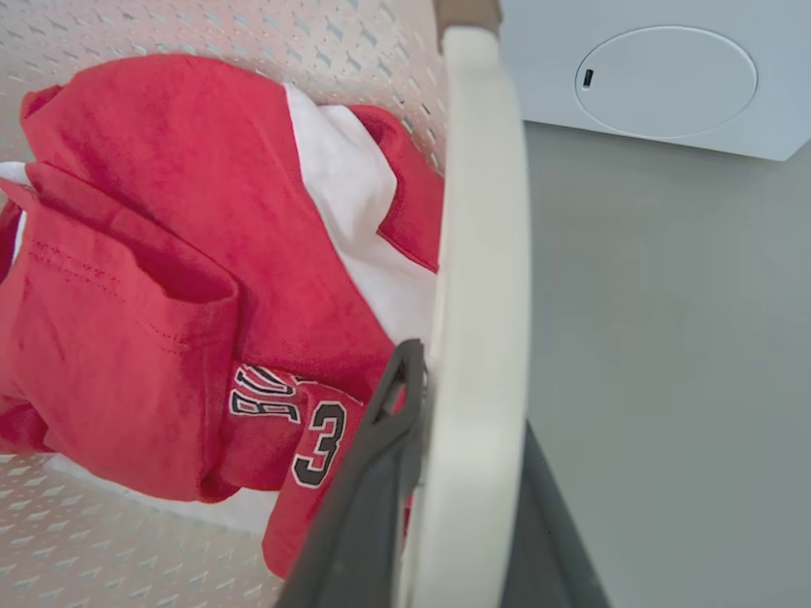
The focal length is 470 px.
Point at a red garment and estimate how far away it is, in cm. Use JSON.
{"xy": [182, 347], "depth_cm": 15.6}
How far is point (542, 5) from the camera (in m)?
0.271
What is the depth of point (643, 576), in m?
0.316
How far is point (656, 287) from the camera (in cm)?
36.9
